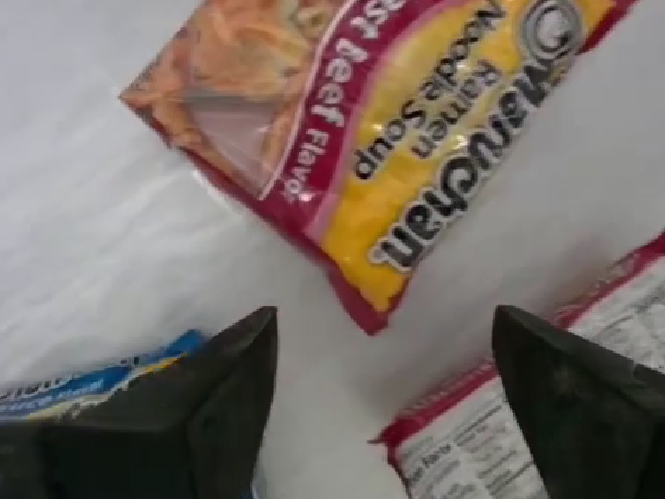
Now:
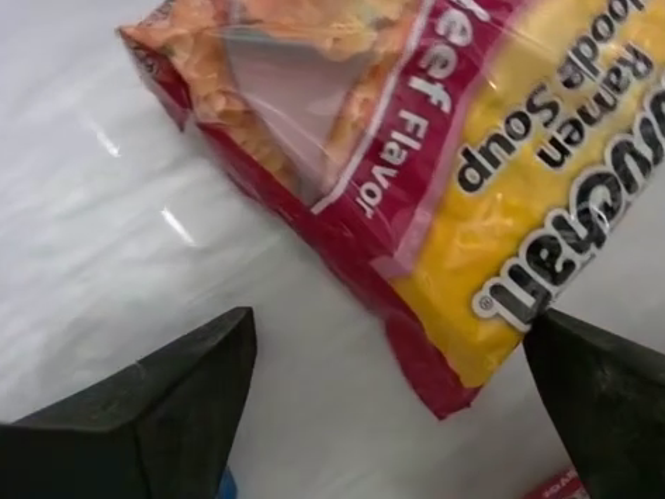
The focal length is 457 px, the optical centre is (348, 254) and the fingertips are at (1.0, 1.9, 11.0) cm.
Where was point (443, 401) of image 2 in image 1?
[369, 323]
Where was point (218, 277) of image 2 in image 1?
[208, 244]
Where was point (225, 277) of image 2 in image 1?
[213, 244]
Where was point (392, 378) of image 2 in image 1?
[335, 309]
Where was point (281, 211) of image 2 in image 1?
[240, 200]
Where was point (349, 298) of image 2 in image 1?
[299, 254]
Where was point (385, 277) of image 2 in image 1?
[313, 240]
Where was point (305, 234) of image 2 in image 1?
[259, 213]
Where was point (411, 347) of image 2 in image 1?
[342, 287]
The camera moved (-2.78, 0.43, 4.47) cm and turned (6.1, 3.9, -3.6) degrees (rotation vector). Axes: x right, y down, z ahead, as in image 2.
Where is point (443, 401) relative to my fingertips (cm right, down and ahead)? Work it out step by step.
In image 1: (369, 323)
Lens distortion: small
With the camera's turn undone = (369, 323) rotated by (-6.1, -3.9, 3.6) degrees = (332, 374)
Disparity in x = 332 - 443 = -111 px
Pixels from centre = 332 - 348 = -16 px
Depth = (focal length * move right - pixels from centre * move ahead) / disparity = (457 * (-2.78) - (-16) * 4.47) / (-111) = (-1270.46 - (-71.52)) / (-111) = -1198.94 / (-111) = 10.8 cm
Right of the camera = (x - centre x) * depth / focal length = (443 - 348) * 10.8 / 457 = 2.2 cm
Down from the camera = (y - centre y) * depth / focal length = (401 - 254) * 10.8 / 457 = 3.5 cm
Offset = (right, down, depth) - fingertips = (2.2, 3.5, 10.8) - (1.0, 1.9, 11.0) = (1.2, 1.6, -0.2) cm
Between the fingers? maybe
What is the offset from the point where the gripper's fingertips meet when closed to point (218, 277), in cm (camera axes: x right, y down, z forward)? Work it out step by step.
In image 1: (208, 244)
Lens distortion: small
With the camera's turn undone = (208, 244) rotated by (-6.1, -3.9, 3.6) degrees = (172, 283)
Disparity in x = 172 - 218 = -46 px
Pixels from centre = 172 - 348 = -176 px
Depth = (focal length * move right - pixels from centre * move ahead) / disparity = (457 * (-2.78) - (-176) * 4.47) / (-46) = (-1270.46 - (-786.72)) / (-46) = -483.74 / (-46) = 10.5 cm
Right of the camera = (x - centre x) * depth / focal length = (218 - 348) * 10.5 / 457 = -3.0 cm
Down from the camera = (y - centre y) * depth / focal length = (277 - 254) * 10.5 / 457 = 0.5 cm
Offset = (right, down, depth) - fingertips = (-3.0, 0.5, 10.5) - (1.0, 1.9, 11.0) = (-4.0, -1.4, -0.5) cm
Between the fingers? maybe
